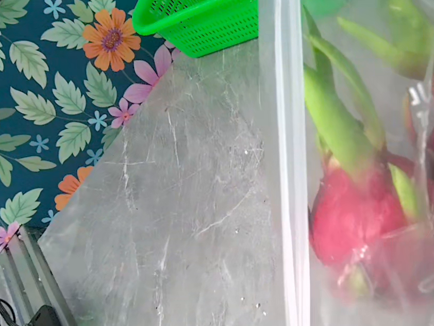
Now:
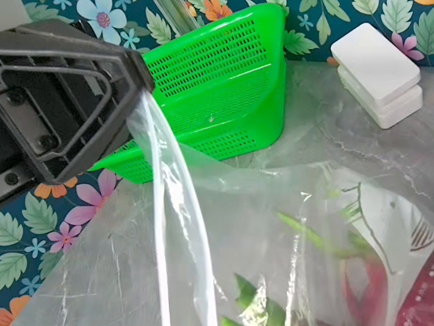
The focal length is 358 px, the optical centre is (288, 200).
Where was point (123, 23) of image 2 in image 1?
out of view
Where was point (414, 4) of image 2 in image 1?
out of view
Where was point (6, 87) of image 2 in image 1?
moved
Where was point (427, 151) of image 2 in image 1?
out of view
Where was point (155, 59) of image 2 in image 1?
out of view
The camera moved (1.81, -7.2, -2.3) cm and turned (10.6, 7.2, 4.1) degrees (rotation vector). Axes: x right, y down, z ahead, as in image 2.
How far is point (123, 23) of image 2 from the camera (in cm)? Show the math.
Same point in image 1: out of view, so can't triangulate
Depth ≈ 69.6 cm
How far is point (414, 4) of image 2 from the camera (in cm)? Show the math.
Same point in image 1: out of view, so can't triangulate
Depth ≈ 48.3 cm
